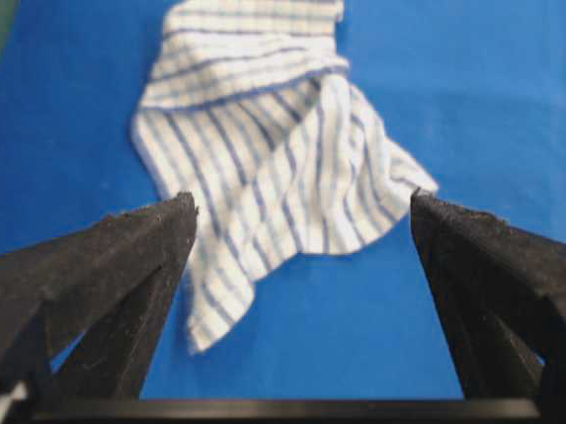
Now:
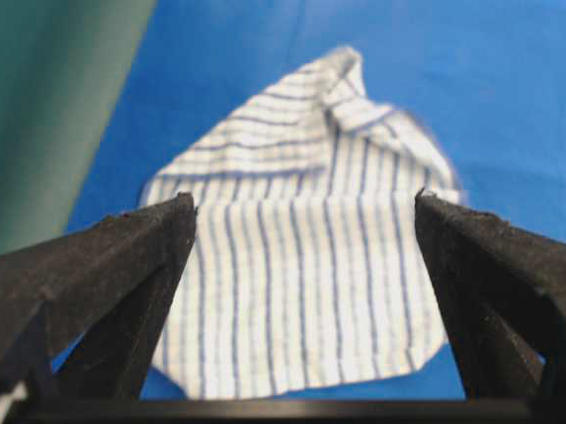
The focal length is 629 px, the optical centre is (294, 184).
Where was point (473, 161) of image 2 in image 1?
[443, 88]
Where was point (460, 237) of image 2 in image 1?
on the gripper
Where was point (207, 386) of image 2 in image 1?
hidden
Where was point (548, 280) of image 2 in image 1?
on the gripper
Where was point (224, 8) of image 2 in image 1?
out of view
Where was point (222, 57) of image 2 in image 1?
out of view
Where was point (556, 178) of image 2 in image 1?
[542, 104]
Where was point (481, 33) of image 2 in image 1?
out of view
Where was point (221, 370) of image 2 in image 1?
hidden
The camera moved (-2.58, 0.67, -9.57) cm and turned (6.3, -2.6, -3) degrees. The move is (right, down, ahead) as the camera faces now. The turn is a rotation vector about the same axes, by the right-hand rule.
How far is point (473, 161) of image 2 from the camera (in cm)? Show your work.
Match in image 1: (443, 88)
Lens distortion: small
Corrected for the turn = (443, 88) rotated by (-6.3, 2.6, 3) degrees = (475, 166)
Disparity in y = 166 - 161 = 5 px, too small to triangulate
Estimated depth ≈ 55.9 cm
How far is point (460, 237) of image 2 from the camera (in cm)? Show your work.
Match in image 1: it moves with the camera, so can't triangulate
Estimated depth ≈ 12.5 cm
